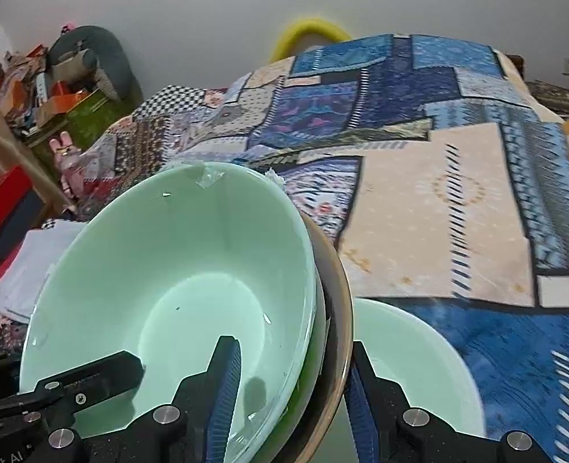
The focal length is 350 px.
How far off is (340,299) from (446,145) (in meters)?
0.327

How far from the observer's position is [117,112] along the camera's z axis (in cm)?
155.2

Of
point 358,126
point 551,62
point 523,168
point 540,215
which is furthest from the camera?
point 551,62

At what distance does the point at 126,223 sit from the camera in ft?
0.542

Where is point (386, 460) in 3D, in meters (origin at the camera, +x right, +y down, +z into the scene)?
(0.022, 0.049, 0.062)

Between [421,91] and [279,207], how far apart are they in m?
0.554

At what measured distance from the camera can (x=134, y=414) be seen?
0.139 meters

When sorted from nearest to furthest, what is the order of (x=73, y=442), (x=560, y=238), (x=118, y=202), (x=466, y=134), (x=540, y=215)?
(x=73, y=442) → (x=118, y=202) → (x=560, y=238) → (x=540, y=215) → (x=466, y=134)

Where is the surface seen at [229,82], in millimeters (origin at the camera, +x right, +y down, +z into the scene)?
(-267, -739, 1619)

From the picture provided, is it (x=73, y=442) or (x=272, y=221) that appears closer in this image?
(x=73, y=442)

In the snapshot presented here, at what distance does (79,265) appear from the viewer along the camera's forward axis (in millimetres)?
159

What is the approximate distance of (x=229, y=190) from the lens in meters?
0.148

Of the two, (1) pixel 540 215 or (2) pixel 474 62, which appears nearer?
(1) pixel 540 215

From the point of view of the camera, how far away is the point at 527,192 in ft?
0.974

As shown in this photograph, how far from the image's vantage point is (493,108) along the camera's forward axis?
46.0 centimetres

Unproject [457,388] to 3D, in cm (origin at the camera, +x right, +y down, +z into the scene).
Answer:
(10.0, 8.8, 17.0)

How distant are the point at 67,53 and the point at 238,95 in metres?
1.250

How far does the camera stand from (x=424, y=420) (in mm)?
70

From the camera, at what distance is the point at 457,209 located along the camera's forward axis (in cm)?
30.4

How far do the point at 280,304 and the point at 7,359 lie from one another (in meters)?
0.157

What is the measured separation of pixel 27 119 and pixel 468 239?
187.2 centimetres

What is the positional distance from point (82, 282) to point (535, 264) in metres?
0.312

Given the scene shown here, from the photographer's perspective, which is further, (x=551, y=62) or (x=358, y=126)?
(x=551, y=62)
